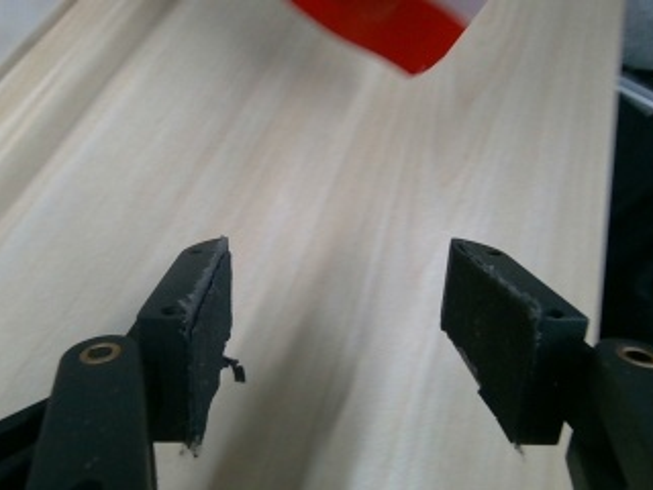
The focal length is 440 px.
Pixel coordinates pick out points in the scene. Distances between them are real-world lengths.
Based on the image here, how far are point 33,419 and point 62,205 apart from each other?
3.55 inches

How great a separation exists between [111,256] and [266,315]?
5.0 cm

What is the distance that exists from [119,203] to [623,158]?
0.304 meters

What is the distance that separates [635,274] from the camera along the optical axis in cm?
23.1

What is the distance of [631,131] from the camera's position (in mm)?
307

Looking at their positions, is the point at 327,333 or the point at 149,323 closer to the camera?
the point at 149,323

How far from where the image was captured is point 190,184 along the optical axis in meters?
0.145

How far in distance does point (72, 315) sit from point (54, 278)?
0.49 inches

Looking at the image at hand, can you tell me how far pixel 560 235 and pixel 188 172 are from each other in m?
0.140

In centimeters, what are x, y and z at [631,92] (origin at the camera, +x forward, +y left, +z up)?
(118.7, -78.6, 39.3)

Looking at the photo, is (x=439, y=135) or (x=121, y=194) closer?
(x=121, y=194)

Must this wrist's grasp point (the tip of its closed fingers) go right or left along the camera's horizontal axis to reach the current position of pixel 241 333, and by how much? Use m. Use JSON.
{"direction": "left", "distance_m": 0.028}

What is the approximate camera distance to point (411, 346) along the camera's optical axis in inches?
5.65

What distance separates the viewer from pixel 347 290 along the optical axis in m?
0.145

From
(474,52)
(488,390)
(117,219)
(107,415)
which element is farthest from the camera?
(474,52)

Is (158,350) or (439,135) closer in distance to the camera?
(158,350)

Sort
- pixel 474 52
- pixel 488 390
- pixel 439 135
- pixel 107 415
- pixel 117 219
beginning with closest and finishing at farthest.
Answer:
pixel 107 415 → pixel 488 390 → pixel 117 219 → pixel 439 135 → pixel 474 52

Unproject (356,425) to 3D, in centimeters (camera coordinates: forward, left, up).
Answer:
(13.0, -0.8, -5.3)

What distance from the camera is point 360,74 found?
0.181 m

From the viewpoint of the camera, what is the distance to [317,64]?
17.7cm

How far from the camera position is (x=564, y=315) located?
0.220ft

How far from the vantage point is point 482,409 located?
14.2 centimetres

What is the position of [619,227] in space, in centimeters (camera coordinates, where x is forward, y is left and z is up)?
(26.5, -16.9, 1.0)

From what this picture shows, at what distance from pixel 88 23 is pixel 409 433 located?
18.0 centimetres

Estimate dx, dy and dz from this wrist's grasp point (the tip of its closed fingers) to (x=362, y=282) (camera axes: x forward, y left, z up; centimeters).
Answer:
(3.4, -0.9, -0.5)

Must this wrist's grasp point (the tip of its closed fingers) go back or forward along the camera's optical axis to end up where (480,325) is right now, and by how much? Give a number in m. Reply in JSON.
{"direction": "back", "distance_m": 0.031}

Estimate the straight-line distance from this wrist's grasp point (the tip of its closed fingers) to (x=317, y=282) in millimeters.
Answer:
31
